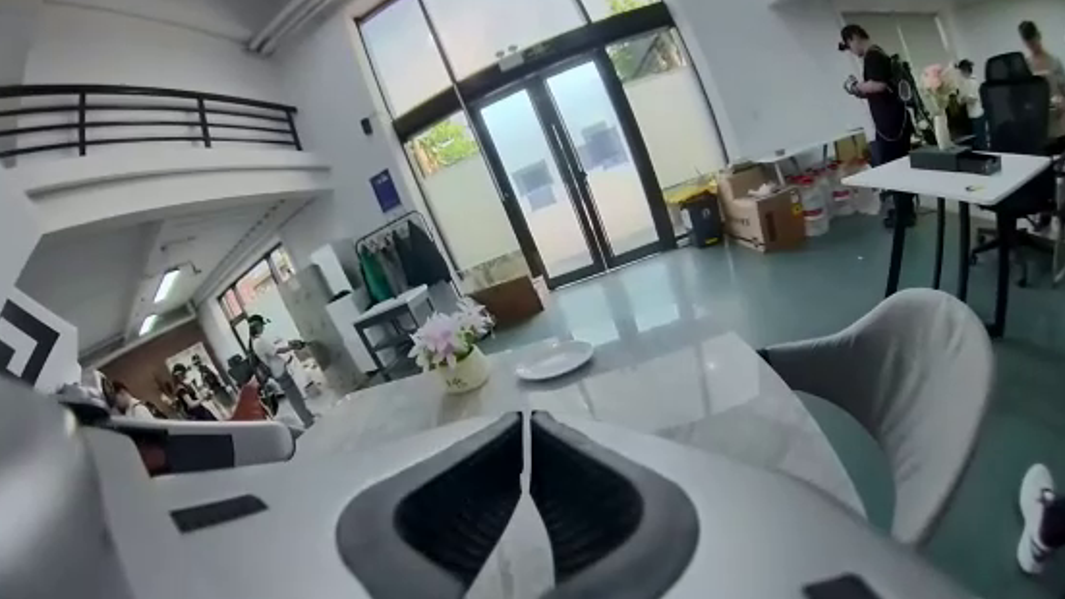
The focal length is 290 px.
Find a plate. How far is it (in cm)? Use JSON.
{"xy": [553, 362], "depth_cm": 62.7}
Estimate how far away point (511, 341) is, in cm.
258.7
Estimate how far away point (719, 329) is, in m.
0.49
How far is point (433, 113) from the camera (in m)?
3.05
